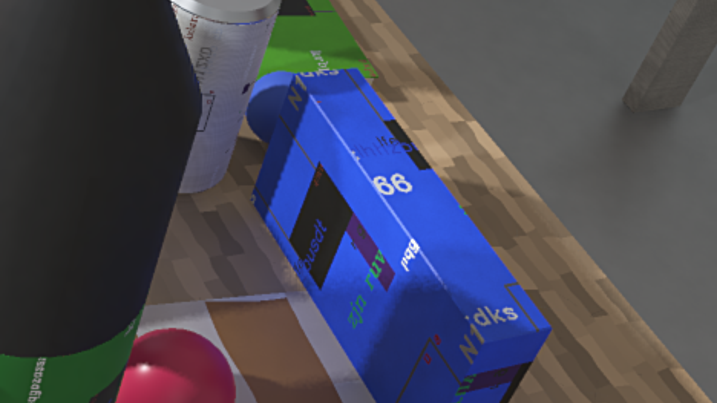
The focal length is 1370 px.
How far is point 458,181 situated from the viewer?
32.41 inches

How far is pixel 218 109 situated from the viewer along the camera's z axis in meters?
0.699

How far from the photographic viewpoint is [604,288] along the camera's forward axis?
791 millimetres

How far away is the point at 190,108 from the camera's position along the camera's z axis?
0.404 metres

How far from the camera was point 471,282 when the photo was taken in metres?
0.618

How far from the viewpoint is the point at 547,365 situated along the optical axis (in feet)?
2.391

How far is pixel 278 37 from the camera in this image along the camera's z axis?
0.850 metres

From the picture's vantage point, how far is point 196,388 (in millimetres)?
573
